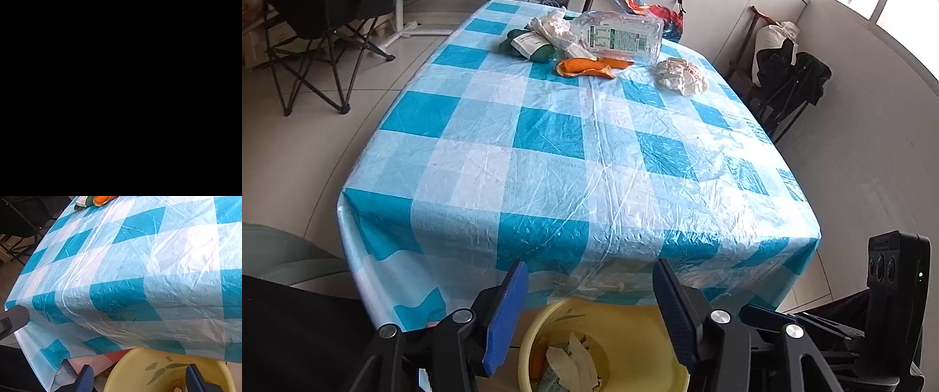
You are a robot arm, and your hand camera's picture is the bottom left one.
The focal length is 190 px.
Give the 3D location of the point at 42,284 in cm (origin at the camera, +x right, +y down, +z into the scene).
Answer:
(-10.3, -1.6, 23.1)

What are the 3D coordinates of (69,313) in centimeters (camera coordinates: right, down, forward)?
(-5.7, 2.0, 19.9)

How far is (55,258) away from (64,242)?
0.039 meters

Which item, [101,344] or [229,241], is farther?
[101,344]

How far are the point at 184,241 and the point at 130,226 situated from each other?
3.19 inches

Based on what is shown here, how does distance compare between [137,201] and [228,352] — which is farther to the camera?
[137,201]

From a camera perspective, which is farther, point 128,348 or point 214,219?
point 128,348

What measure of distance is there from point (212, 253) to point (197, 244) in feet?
0.056

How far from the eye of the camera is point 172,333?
18.2cm

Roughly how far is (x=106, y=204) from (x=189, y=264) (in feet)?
0.749

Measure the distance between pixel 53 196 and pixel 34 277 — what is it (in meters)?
1.000

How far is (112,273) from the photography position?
161 mm

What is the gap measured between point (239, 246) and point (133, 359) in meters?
0.258

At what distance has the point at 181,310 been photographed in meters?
0.137

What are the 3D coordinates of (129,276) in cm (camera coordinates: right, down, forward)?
(0.6, -1.4, 14.7)

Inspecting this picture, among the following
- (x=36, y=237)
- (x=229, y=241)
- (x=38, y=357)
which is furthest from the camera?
(x=36, y=237)

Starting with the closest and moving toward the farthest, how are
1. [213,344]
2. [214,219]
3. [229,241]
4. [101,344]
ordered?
[229,241] → [214,219] → [213,344] → [101,344]

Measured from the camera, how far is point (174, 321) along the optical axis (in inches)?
6.13

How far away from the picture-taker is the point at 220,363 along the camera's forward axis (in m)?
0.218

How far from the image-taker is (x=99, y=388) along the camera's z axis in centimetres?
42.5

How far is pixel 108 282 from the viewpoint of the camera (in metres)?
0.157

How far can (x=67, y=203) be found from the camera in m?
1.111

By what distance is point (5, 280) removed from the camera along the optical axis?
6.954 feet
